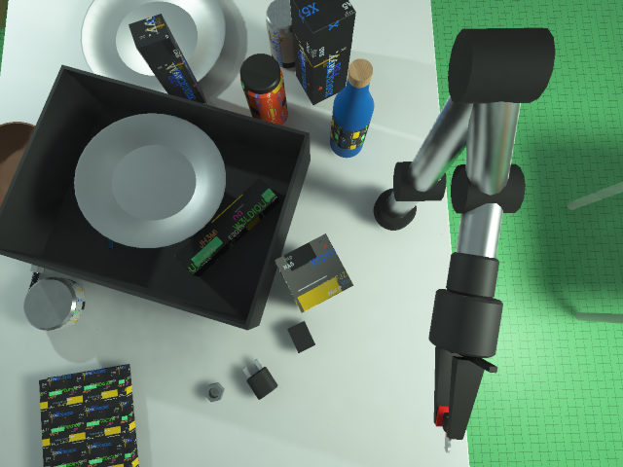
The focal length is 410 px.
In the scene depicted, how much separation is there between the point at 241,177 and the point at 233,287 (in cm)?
19.3

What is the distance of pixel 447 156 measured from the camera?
412 mm

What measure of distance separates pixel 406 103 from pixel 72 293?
65.7cm

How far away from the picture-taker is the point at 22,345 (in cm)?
67.8

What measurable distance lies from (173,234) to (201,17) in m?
0.44

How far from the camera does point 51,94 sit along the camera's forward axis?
0.62 m

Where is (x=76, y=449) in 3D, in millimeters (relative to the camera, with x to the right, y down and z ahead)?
(-363, 333, 631)

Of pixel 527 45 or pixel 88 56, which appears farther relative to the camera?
pixel 88 56

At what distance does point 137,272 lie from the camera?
694mm

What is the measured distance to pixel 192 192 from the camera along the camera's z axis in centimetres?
62.6

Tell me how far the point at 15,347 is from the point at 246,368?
38.9 cm

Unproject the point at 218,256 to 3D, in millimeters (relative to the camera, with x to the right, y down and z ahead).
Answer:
(-156, 38, 684)

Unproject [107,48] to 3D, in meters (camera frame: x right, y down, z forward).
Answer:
(-0.379, -0.345, 0.759)

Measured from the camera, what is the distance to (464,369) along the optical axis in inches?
15.90

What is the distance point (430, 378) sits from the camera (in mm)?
665

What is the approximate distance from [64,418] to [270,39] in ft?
2.29

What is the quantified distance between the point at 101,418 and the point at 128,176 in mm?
380

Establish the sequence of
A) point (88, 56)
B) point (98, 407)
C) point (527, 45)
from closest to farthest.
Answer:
point (527, 45) < point (98, 407) < point (88, 56)

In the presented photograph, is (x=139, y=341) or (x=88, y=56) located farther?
(x=88, y=56)

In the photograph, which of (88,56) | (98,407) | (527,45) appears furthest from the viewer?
(88,56)

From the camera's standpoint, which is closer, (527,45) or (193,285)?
(527,45)

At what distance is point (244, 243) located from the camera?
0.70 metres

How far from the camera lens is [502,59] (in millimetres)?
279
